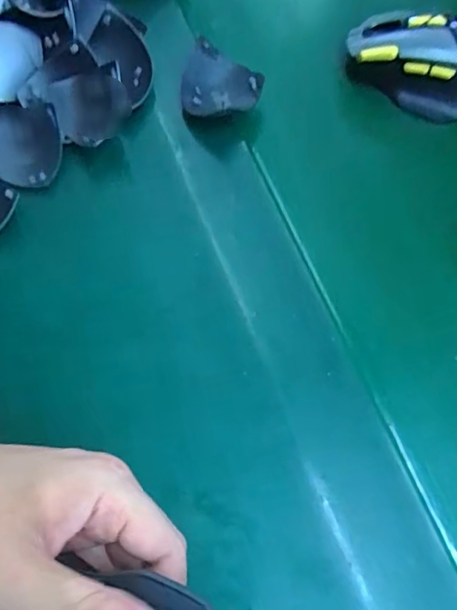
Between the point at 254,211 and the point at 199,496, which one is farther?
the point at 254,211

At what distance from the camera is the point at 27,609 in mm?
159

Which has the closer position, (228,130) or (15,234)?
(15,234)

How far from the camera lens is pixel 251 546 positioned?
9.96 inches

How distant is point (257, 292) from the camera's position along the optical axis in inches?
12.84

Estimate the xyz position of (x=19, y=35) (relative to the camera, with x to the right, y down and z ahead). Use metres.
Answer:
(-0.153, -0.191, 0.401)

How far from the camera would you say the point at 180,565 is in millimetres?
203

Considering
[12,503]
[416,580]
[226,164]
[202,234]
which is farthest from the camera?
[226,164]

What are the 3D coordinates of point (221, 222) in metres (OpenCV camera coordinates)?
(-0.006, -0.052, 0.351)

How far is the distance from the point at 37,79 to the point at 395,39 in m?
0.251

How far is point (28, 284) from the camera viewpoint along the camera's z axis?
0.329 metres

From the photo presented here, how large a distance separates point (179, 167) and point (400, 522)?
0.859 ft

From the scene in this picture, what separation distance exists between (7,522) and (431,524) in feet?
0.720

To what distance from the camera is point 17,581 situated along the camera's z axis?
16.0 cm

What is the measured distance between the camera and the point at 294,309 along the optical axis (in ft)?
1.061

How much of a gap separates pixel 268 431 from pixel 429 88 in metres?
0.283

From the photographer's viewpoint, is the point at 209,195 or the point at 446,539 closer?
the point at 446,539

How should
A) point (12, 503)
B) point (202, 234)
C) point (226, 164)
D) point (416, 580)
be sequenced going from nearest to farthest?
point (12, 503) → point (416, 580) → point (202, 234) → point (226, 164)

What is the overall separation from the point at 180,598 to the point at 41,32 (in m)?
0.400

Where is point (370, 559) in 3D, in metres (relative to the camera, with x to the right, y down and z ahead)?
(0.075, 0.134, 0.254)

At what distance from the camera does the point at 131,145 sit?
0.367m

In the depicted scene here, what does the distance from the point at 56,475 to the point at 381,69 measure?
36.1cm

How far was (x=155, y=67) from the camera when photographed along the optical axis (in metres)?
0.390
